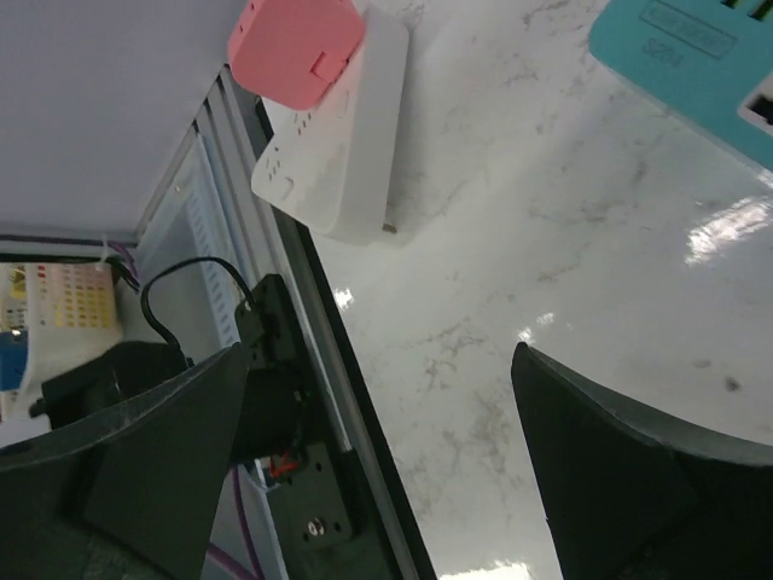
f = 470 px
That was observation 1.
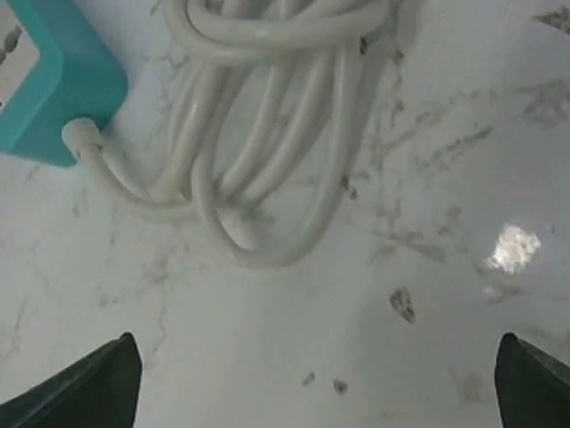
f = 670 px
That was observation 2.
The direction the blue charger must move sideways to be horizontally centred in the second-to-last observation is left.
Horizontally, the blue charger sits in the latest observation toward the left.
